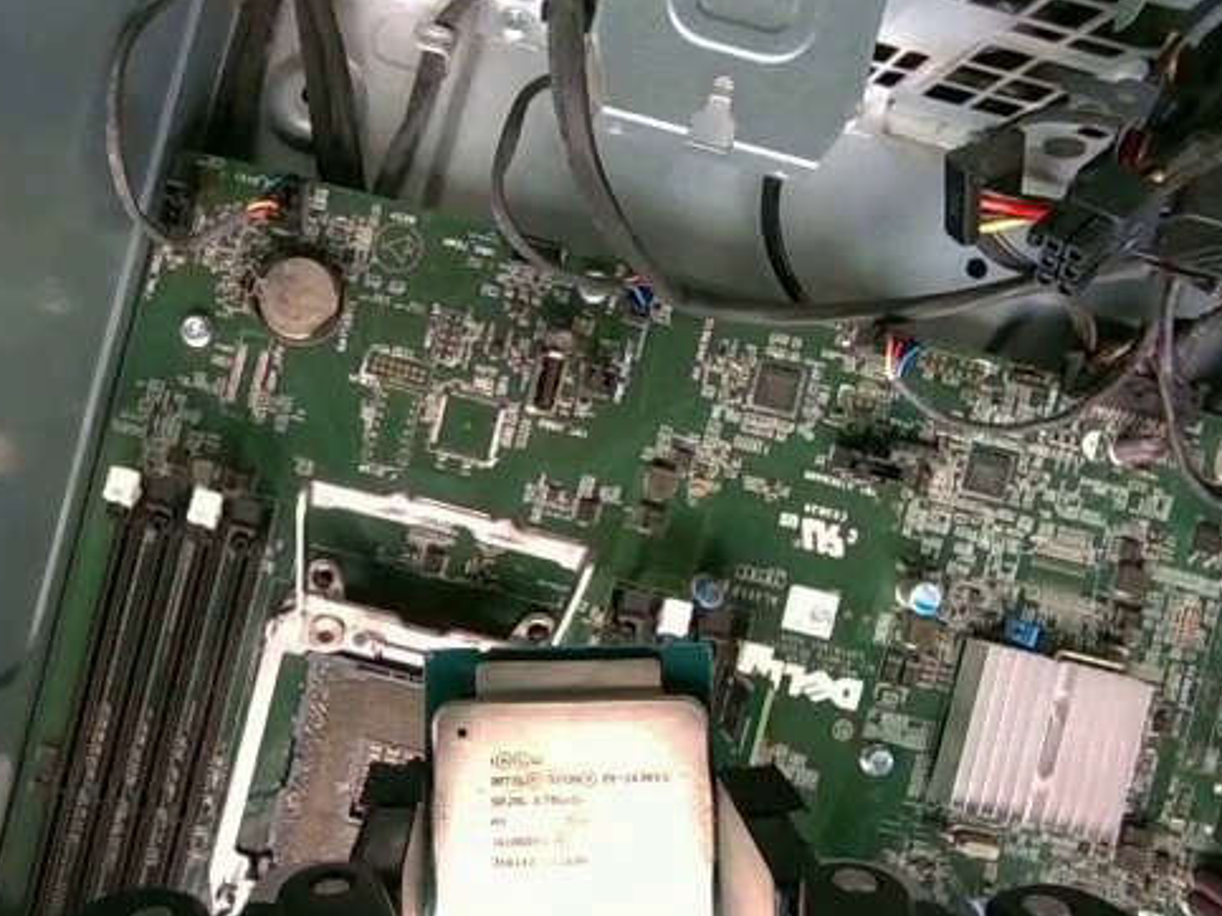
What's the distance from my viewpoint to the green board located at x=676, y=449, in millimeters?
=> Roughly 254 millimeters from the viewpoint.
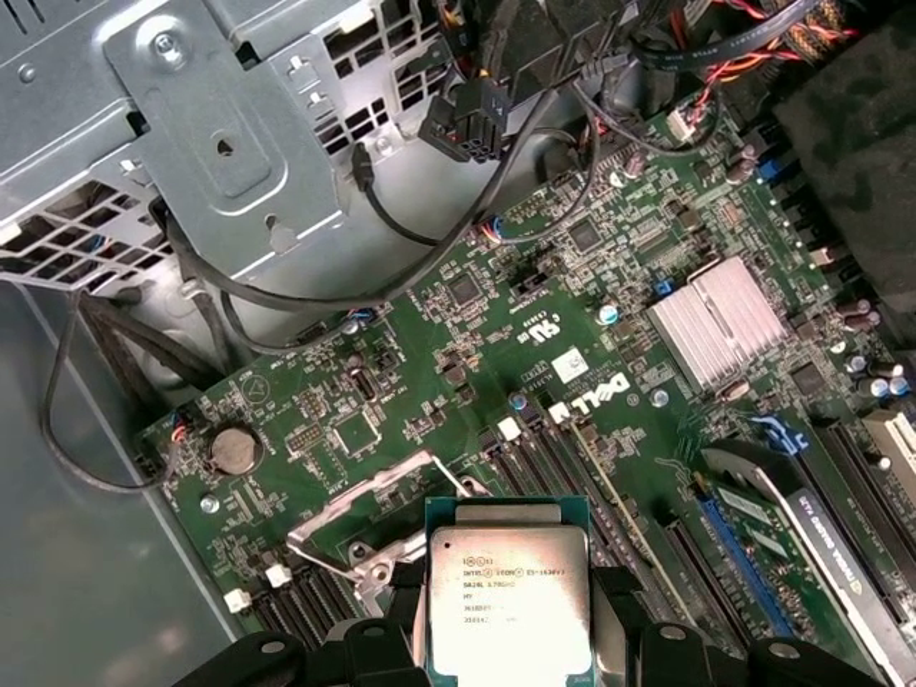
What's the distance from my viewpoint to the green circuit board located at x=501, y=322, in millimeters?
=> Roughly 250 millimeters from the viewpoint.
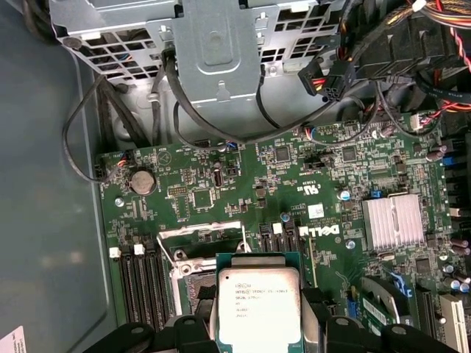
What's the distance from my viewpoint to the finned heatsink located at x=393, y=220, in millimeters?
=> Roughly 241 millimeters from the viewpoint.
